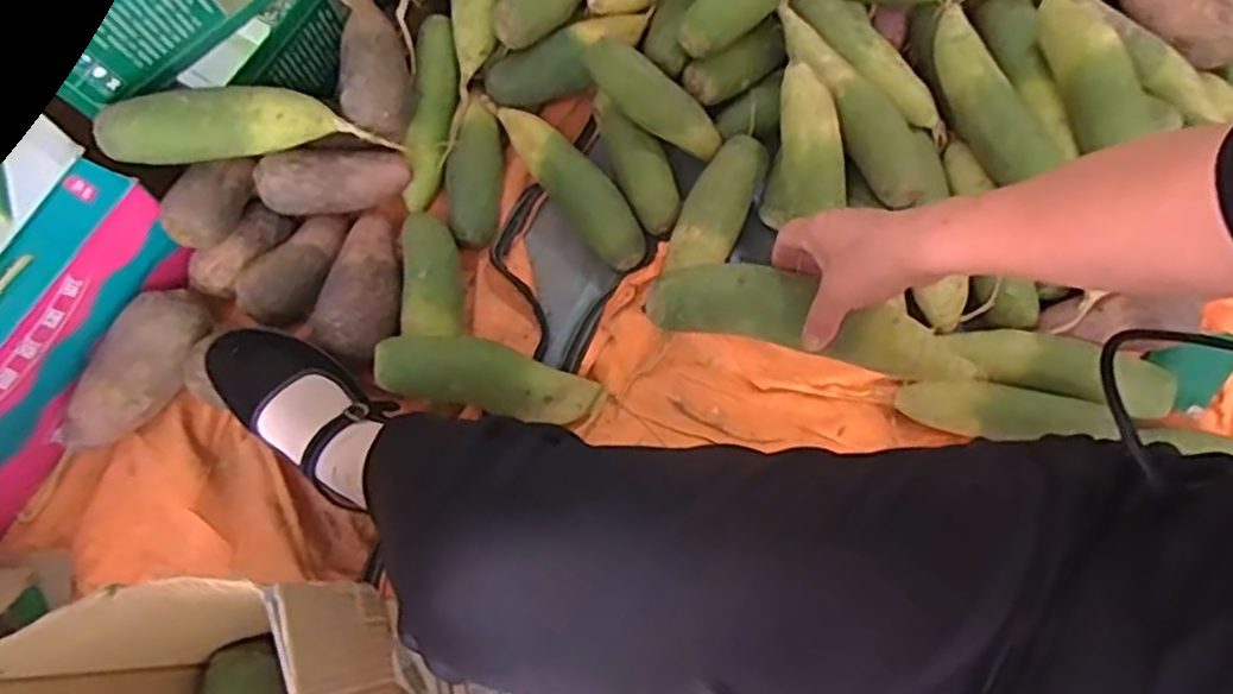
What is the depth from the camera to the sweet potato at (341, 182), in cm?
77.0
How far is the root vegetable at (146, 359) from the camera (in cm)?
73.0
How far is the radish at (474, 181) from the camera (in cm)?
81.2
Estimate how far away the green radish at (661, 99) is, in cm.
78.0
